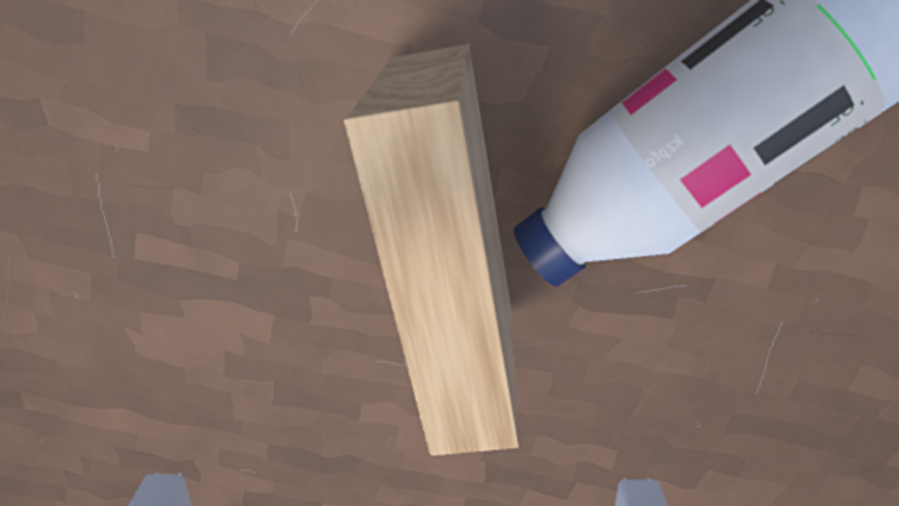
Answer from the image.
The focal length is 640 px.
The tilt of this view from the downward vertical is 28 deg.
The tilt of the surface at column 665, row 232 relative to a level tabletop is 21 deg.
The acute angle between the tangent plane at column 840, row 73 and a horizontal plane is 5 deg.
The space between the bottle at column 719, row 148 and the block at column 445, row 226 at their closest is 0.7 cm.
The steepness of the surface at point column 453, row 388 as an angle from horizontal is 0 deg.
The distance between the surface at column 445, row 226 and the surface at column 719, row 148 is 9.4 cm.
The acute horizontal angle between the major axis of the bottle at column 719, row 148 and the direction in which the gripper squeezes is 42 deg.
